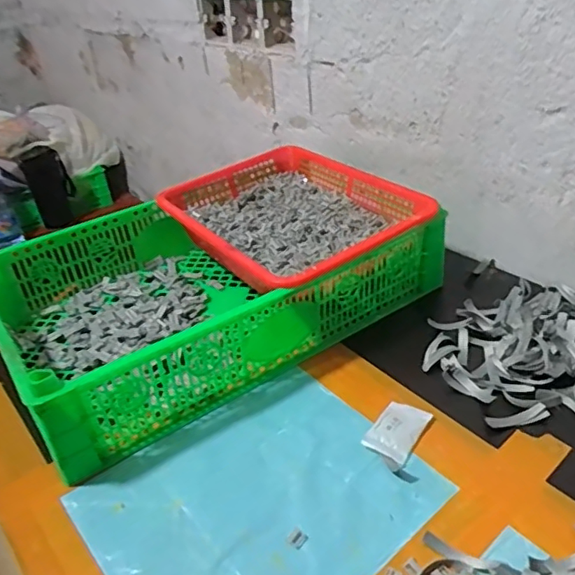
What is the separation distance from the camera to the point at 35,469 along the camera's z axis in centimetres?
48.8

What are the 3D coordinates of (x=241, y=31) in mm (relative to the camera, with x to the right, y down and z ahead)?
(-79, -444, 969)

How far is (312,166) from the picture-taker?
789 millimetres

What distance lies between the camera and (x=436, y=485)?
1.469 feet

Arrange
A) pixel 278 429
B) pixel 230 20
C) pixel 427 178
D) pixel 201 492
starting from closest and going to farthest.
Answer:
pixel 201 492 → pixel 278 429 → pixel 427 178 → pixel 230 20

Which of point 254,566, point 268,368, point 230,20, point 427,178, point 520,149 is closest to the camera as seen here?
point 254,566

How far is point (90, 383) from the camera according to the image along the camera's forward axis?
1.441 feet

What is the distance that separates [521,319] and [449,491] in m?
0.225

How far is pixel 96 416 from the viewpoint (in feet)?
1.535

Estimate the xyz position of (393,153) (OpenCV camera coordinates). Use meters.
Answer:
(0.148, -0.187, 0.781)

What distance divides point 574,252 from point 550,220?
44 mm

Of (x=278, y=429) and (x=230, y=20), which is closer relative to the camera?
(x=278, y=429)

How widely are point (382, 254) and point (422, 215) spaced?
6.0 centimetres

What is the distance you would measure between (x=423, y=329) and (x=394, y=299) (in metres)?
0.065

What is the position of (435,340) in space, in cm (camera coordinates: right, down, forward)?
(15.4, 5.5, 58.5)

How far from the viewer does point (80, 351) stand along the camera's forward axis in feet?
1.929

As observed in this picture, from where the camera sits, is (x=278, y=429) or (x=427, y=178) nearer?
(x=278, y=429)

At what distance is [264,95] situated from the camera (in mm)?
952

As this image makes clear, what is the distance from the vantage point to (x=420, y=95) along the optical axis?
70.9 centimetres

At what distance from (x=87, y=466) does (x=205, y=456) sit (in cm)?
10.1

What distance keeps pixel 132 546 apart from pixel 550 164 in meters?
0.555

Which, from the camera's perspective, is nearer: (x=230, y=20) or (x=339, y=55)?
(x=339, y=55)

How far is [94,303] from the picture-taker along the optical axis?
0.670m
